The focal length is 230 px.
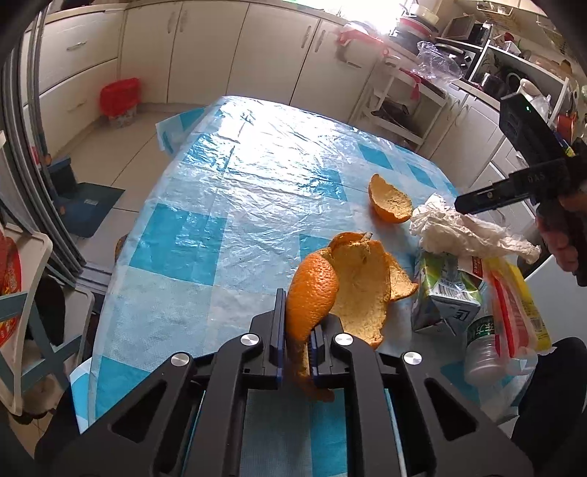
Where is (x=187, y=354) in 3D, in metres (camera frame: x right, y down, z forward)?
(-0.036, 0.041, 0.065)

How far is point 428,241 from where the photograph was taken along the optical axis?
146mm

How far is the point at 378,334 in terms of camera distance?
106 millimetres

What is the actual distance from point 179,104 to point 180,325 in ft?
4.618

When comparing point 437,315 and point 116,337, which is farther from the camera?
point 437,315

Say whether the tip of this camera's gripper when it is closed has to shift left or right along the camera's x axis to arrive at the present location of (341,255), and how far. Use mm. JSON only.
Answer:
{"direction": "right", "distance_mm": 29}

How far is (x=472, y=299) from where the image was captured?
11.2 cm

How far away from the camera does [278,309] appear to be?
0.317 ft

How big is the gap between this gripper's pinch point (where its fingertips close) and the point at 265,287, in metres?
0.017

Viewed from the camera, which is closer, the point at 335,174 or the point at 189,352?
the point at 189,352

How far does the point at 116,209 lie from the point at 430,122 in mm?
1526

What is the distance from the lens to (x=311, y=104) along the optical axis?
1120 millimetres

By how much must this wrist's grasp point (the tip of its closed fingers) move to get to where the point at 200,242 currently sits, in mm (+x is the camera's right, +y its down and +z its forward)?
(-58, -32, 7)

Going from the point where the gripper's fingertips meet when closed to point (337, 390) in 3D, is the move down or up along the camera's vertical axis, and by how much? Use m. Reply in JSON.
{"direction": "down", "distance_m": 0.050}

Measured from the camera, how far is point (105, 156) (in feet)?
2.383

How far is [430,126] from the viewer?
97.2cm

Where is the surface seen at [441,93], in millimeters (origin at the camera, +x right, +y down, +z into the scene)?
(779, -755, 797)

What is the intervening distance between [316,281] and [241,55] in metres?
1.279

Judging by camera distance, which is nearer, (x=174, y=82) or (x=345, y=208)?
(x=345, y=208)

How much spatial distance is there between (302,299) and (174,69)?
140.5 cm

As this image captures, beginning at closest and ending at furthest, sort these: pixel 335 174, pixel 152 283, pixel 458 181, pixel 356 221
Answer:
pixel 152 283 → pixel 356 221 → pixel 335 174 → pixel 458 181

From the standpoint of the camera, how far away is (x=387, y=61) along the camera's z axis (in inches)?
31.23

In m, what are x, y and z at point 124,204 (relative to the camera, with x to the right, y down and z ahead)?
(-0.577, -0.116, 0.620)

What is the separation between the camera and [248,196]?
18.0 centimetres

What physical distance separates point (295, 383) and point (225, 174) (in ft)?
0.558

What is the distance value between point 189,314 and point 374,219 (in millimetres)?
186

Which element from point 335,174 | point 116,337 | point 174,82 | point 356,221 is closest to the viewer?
point 116,337
